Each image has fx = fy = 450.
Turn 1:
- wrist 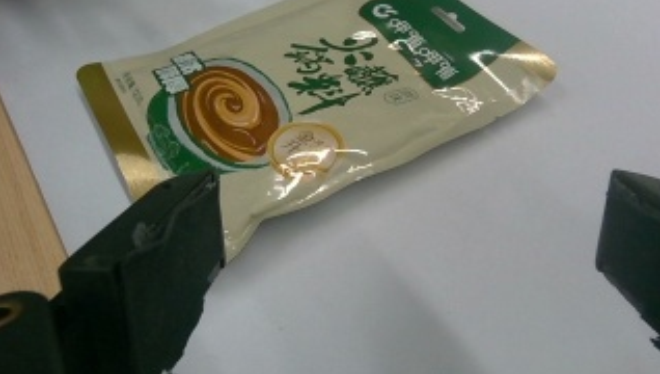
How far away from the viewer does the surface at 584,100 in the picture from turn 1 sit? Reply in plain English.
The depth is 21 cm.
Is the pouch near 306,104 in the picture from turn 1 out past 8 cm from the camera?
Yes
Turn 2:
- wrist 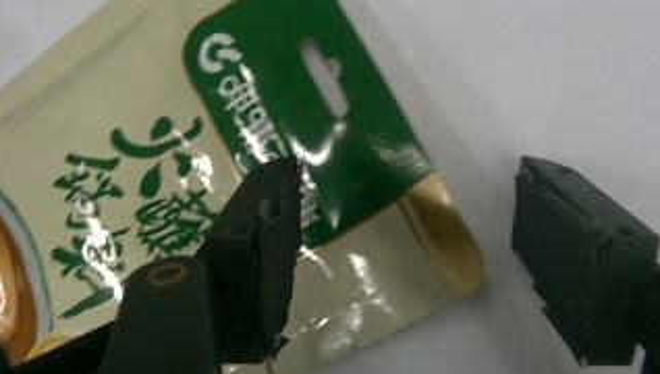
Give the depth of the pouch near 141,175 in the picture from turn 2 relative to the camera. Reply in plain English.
Depth: 14 cm.
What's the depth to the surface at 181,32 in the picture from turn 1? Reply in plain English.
24 cm from the camera.
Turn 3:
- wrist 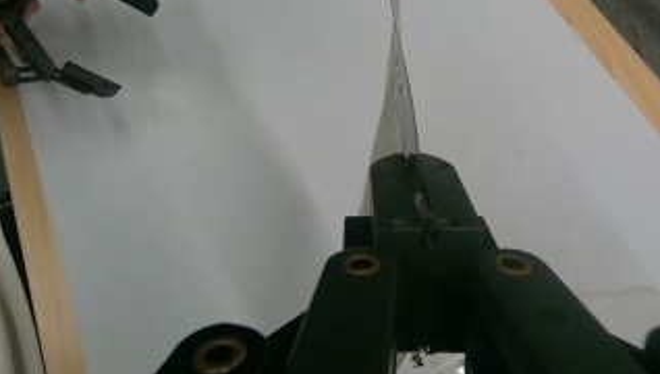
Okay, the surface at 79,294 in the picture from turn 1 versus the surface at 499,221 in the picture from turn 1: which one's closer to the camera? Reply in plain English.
Should be the surface at 79,294 in the picture from turn 1.
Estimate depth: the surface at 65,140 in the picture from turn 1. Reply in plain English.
I'd estimate 21 cm.
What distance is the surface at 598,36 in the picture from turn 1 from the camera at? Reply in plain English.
Looks like 23 cm.
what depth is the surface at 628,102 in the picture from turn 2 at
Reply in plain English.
Approximately 10 cm.
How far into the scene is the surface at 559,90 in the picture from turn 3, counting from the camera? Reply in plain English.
Somewhere near 40 cm.
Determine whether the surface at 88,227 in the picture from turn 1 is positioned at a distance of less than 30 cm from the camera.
Yes
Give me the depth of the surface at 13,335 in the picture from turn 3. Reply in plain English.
The depth is 42 cm.
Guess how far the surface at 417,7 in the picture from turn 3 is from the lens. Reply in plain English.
Somewhere near 44 cm.
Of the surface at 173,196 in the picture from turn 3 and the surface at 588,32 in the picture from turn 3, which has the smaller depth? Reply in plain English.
That's the surface at 173,196 in the picture from turn 3.
